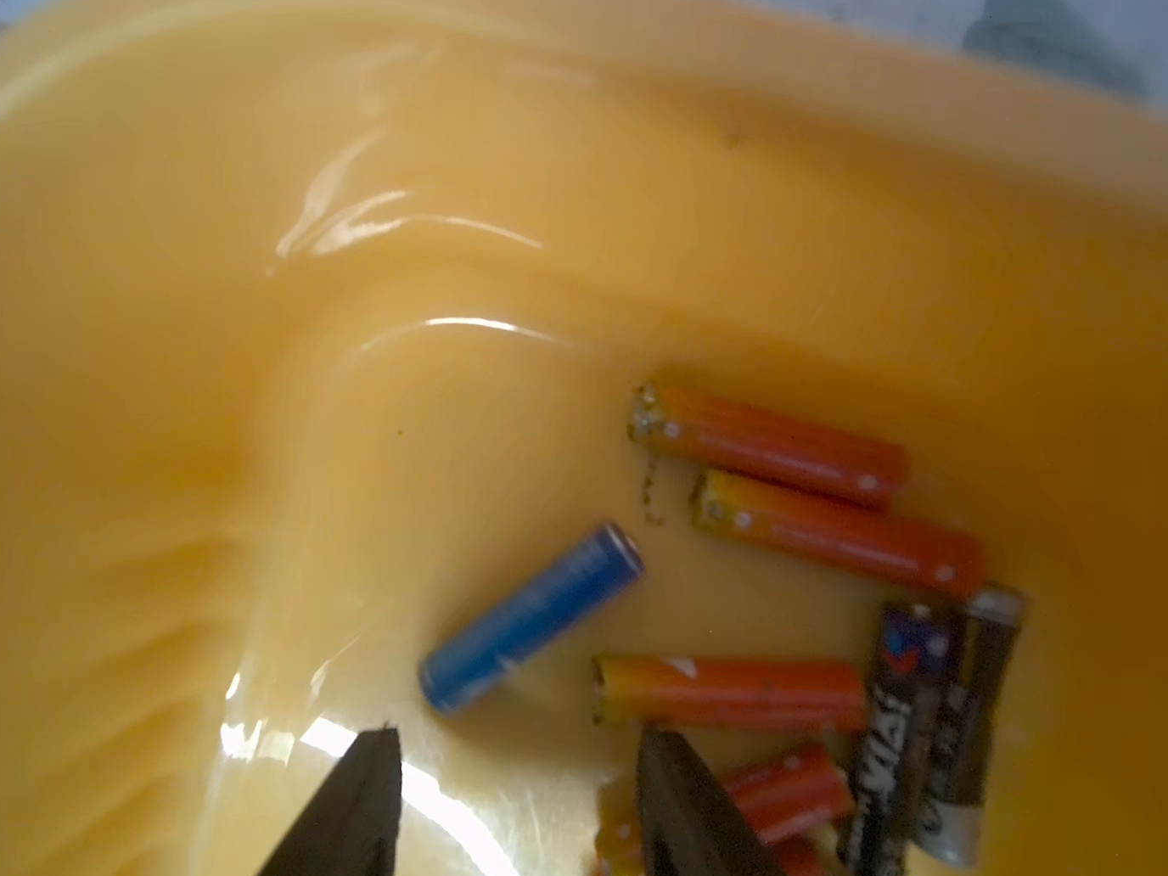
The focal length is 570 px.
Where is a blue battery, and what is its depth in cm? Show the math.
Location: (588, 575)
Edge pixels: (425, 697), (632, 542)
Size in pixels = √((632 − 425)² + (697 − 542)²) = 259 px
Real size ≈ 4.7 cm
Distance = focal length × real size ÷ size in pixels = 570 × 4.7 ÷ 259 = 10.3 cm
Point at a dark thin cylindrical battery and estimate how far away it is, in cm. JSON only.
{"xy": [911, 659], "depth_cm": 9.2}
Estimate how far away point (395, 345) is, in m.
0.106
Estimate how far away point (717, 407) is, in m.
0.095
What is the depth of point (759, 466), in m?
0.095
